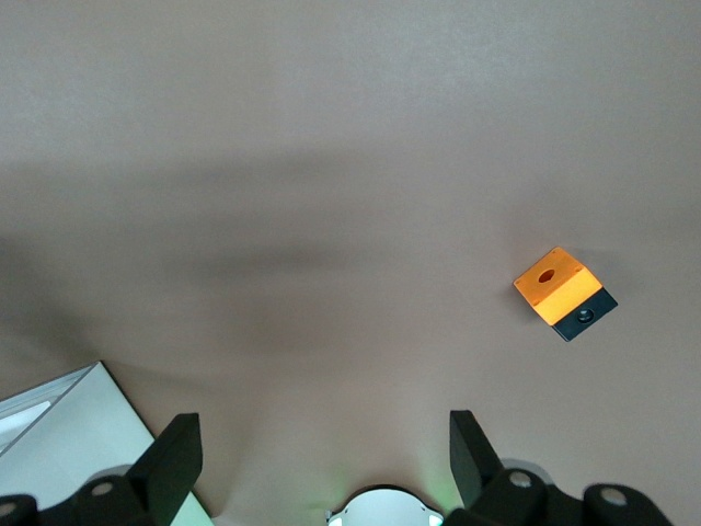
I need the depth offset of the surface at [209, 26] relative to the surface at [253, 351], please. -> -14.4cm
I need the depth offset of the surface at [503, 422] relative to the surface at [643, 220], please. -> 11.4cm
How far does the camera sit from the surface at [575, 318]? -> 47.9cm
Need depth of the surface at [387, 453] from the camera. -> 65.4cm
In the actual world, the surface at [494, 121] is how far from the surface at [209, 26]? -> 32.9cm
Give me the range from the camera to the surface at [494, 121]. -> 47.7cm
